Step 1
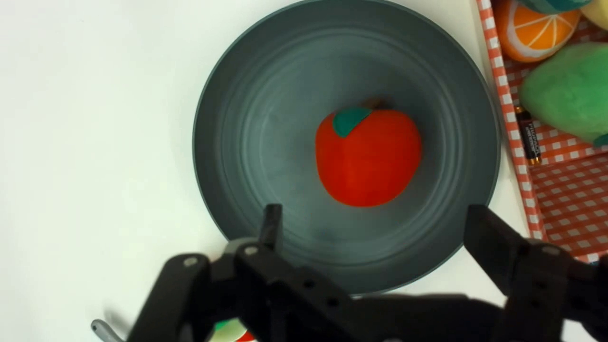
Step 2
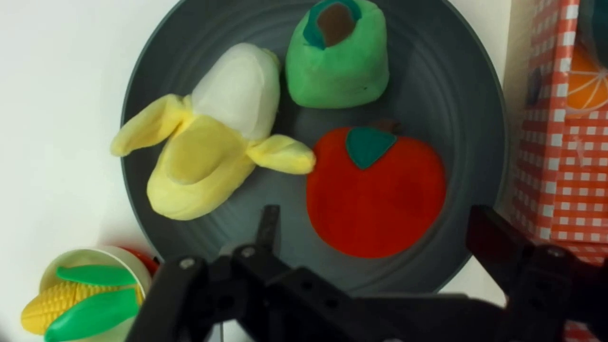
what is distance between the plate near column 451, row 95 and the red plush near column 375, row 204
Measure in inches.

Around 4.2 in.

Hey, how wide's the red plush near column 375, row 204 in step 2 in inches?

Around 3.1 in across.

